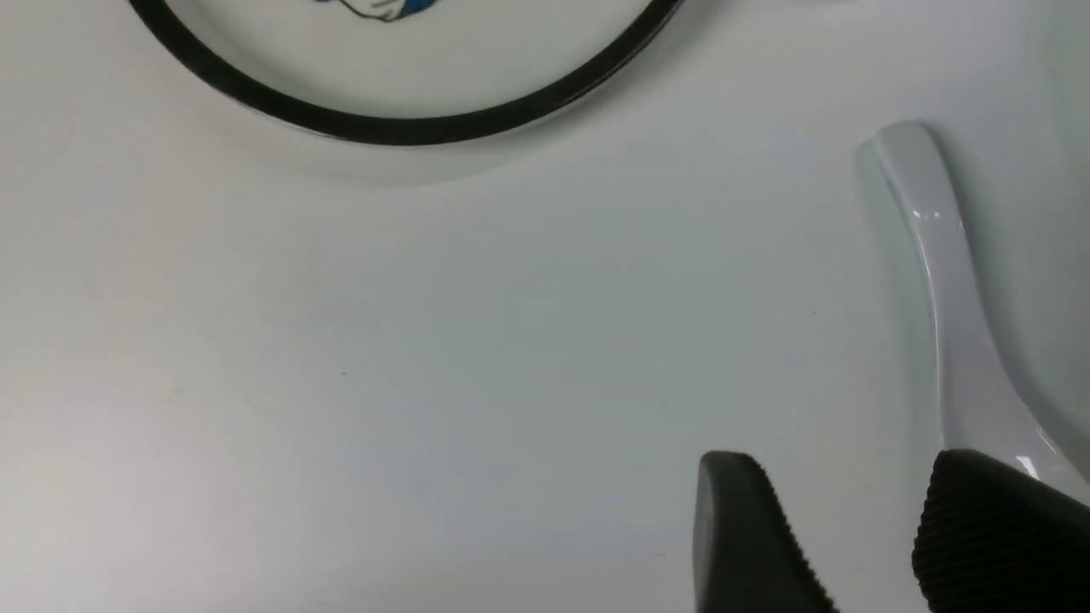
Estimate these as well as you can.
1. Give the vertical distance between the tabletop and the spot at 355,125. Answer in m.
0.023
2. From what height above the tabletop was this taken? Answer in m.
0.230
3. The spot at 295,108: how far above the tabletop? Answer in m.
0.023
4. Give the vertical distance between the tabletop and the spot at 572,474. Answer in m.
0.000
